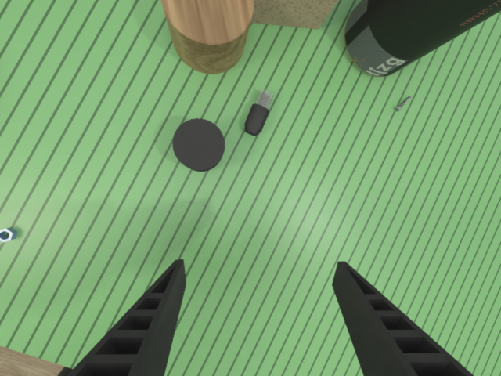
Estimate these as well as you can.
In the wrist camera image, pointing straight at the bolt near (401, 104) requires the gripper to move up.
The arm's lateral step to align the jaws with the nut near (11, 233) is 18.8 cm to the left.
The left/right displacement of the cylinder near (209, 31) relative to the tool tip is 3.1 cm to the left.
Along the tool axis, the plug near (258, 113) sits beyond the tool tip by 12.4 cm.
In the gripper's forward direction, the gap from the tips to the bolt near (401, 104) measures 15.9 cm.
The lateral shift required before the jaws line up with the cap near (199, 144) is 4.2 cm to the left.
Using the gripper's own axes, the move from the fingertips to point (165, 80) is 7.5 cm to the left, 8.4 cm up and 13.7 cm forward.
